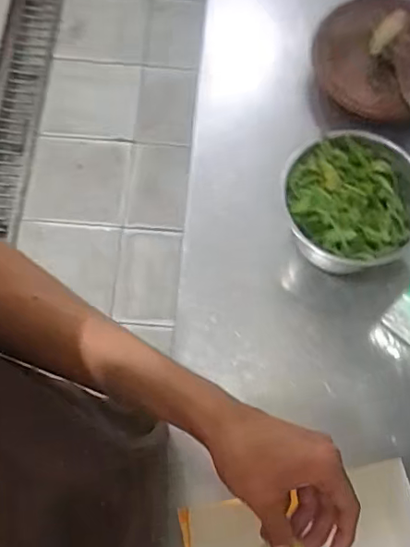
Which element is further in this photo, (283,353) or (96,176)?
(96,176)

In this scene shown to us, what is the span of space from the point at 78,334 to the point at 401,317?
0.392 metres

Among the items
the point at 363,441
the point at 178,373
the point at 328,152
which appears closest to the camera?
the point at 178,373

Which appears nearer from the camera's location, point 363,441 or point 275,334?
point 363,441

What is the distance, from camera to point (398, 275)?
0.690 metres

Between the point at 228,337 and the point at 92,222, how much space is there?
116.1 centimetres

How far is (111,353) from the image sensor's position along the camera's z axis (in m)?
0.386

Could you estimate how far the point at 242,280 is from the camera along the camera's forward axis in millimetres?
713

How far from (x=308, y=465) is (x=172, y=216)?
138.8cm

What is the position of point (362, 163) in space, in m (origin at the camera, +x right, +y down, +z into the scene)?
(0.187, -0.125, 0.682)

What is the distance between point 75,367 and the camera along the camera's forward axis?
39.4 centimetres

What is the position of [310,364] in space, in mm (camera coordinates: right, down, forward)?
(127, 110, 654)

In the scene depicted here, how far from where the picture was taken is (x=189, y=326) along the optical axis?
0.657 metres

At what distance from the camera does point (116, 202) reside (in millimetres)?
1759

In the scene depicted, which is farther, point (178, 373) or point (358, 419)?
point (358, 419)

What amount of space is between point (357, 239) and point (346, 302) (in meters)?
0.090

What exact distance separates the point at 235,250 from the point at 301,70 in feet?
1.144

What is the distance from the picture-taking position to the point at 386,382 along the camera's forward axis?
0.633 metres

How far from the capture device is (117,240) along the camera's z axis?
1.719 meters

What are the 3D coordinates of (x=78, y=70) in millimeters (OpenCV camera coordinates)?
(-413, -645, 2000)

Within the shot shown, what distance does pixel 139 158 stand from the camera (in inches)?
71.44

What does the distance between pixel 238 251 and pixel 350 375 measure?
0.215m

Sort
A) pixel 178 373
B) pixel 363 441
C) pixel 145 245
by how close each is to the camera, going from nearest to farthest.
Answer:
pixel 178 373
pixel 363 441
pixel 145 245
